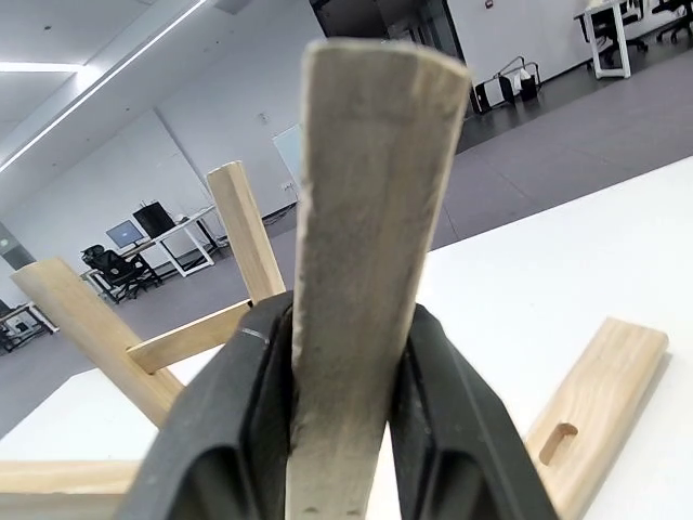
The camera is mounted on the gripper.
**Is the surface at 567,447 nearer the camera than the surface at 405,302, or is it the reverse? Answer in a sentence.**
The surface at 567,447 and the surface at 405,302 differ in depth, and the closer of them is the surface at 405,302.

**Estimate how far from the lens the surface at 357,419 is. No need to be exact. Tell me briefly.**
The surface at 357,419 is at a depth of 7 centimetres.

**Distance from camera to the surface at 435,105: does it exceed 10 centimetres?**
No.

**How far into the scene is the surface at 469,385, counting from the camera? No need to be exact. Answer in a sentence.**
The surface at 469,385 has a depth from the camera of 6 centimetres.

**between the surface at 302,424 and the surface at 343,143 which is further from camera
Answer in a sentence.**
Of the surface at 302,424 and the surface at 343,143, the one sitting further away is the surface at 302,424.

